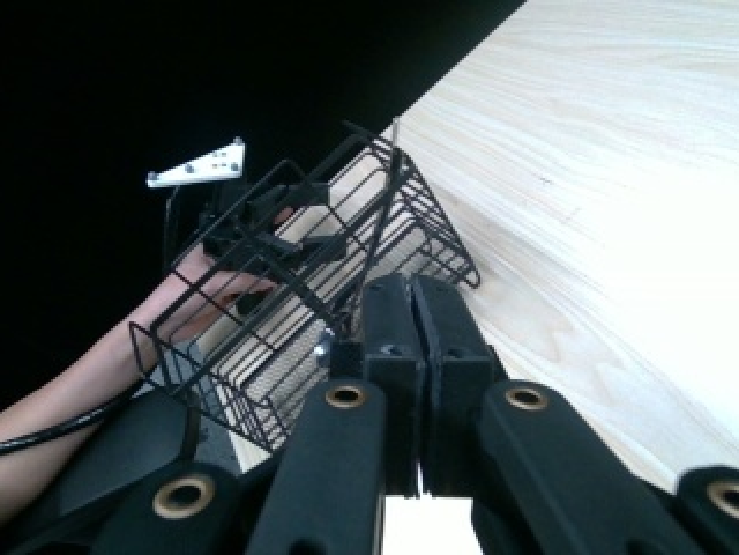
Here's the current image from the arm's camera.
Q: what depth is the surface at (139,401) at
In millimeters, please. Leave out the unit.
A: 460
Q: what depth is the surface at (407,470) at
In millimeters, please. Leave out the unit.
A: 83
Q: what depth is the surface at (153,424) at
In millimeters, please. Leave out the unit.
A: 434
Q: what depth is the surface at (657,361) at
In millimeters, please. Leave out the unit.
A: 296
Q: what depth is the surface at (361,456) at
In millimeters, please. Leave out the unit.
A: 60
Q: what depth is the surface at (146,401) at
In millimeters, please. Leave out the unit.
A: 456
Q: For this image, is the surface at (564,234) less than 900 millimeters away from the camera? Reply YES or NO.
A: YES.
